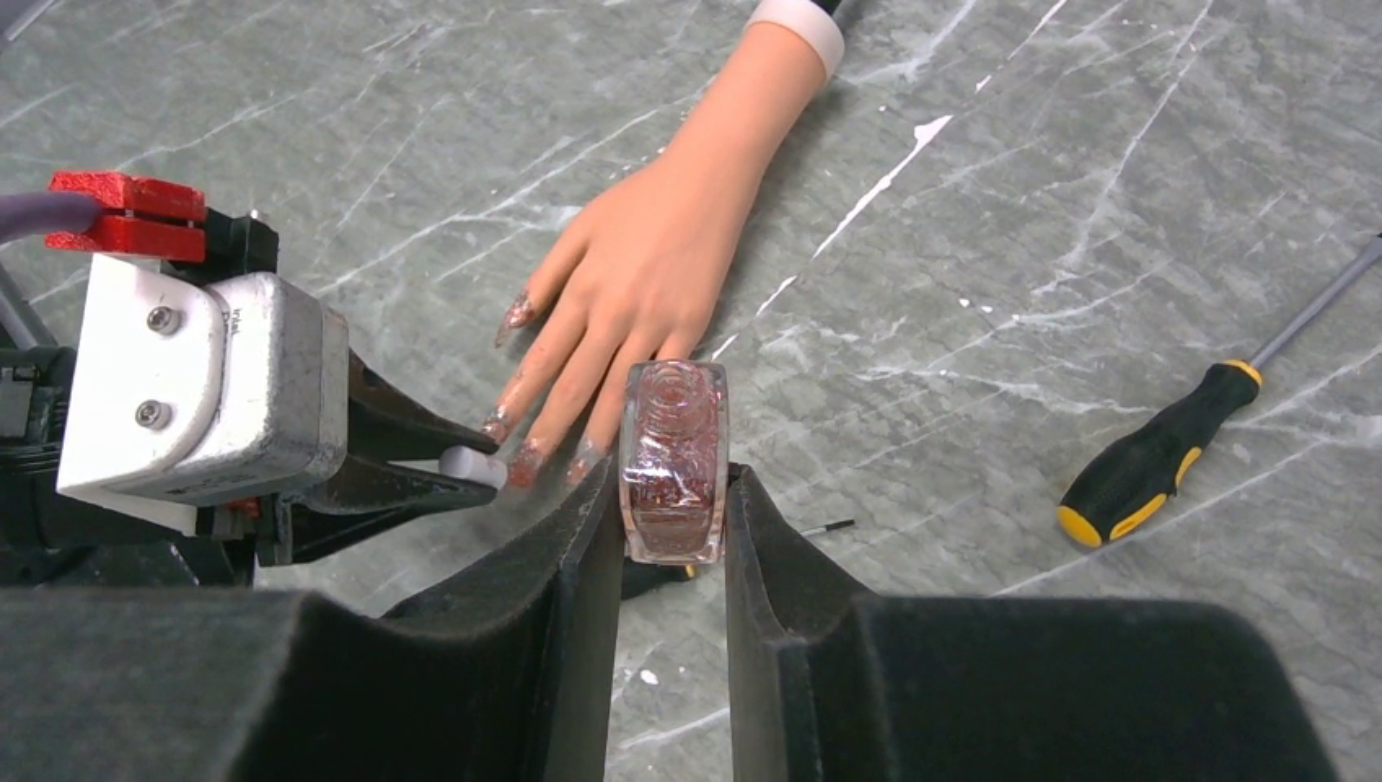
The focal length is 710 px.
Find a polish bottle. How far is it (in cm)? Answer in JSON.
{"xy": [673, 432], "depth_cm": 13.2}
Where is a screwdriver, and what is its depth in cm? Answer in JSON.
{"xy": [1125, 484], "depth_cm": 28.1}
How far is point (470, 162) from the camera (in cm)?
39.4
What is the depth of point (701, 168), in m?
0.33
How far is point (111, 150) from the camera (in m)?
0.44
